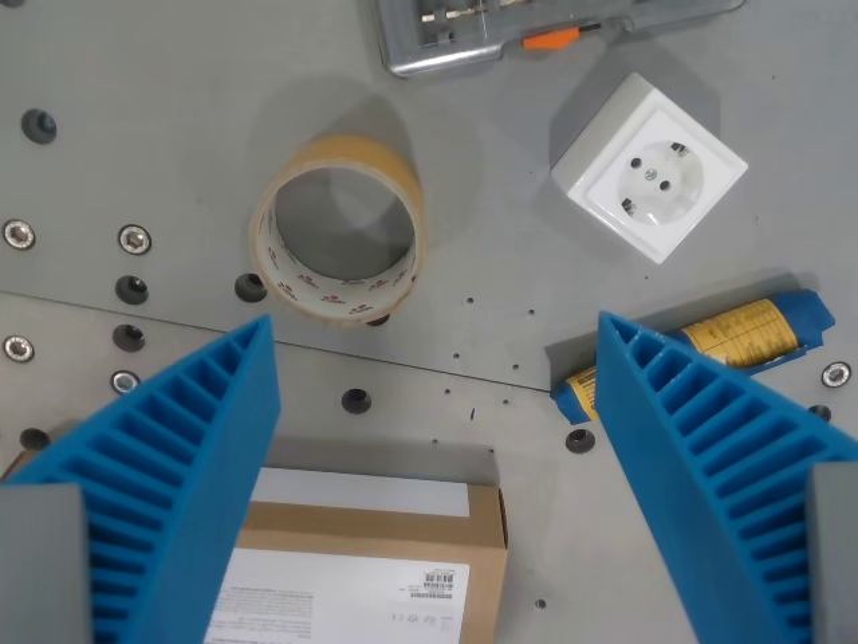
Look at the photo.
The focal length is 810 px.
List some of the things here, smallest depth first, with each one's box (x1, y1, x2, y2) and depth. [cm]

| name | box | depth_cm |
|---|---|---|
| white power socket | [552, 74, 748, 263] | 39.5 |
| tape roll | [249, 136, 426, 326] | 42.3 |
| metal screw | [4, 220, 36, 251] | 44.3 |
| metal screw | [118, 225, 151, 255] | 44.5 |
| cardboard box | [205, 470, 507, 644] | 45.9 |
| metal screw | [4, 335, 35, 364] | 47.3 |
| metal screw | [111, 370, 141, 394] | 48.3 |
| metal screw | [822, 362, 851, 388] | 48.3 |

